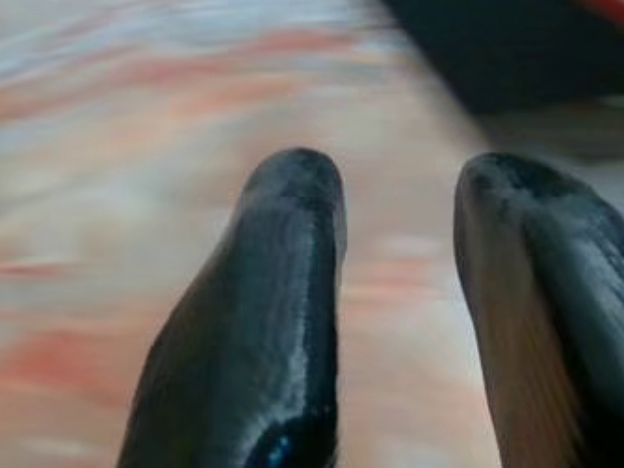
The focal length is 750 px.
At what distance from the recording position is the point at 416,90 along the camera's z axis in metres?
0.372

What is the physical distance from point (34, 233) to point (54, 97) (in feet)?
0.471

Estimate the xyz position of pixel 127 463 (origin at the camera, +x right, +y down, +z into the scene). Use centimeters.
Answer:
(-1.8, 2.3, 7.3)

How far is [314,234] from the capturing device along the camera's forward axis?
0.074m

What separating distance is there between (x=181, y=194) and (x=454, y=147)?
0.377 feet

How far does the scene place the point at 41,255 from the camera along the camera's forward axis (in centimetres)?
26.8

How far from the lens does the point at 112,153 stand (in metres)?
0.335

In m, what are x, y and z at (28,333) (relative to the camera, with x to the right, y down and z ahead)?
(-0.089, 0.031, 0.231)

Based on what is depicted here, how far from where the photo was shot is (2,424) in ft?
0.654

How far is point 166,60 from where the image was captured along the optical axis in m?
0.439

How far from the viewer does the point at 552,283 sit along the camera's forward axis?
0.067 m

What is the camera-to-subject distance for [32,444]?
19.3 cm

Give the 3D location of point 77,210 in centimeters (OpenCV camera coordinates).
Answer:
(-9.3, -0.9, 29.3)

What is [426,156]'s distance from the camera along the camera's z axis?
310 millimetres

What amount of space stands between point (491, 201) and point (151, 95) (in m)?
0.332

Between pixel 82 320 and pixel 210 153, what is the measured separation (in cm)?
11.5
